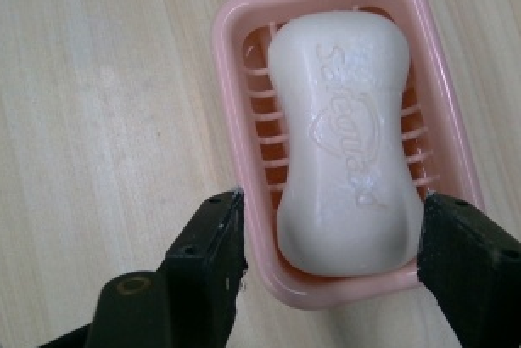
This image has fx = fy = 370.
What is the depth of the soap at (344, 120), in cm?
12.4
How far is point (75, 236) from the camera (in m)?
0.16
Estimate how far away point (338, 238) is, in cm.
11.7
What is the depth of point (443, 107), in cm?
13.7
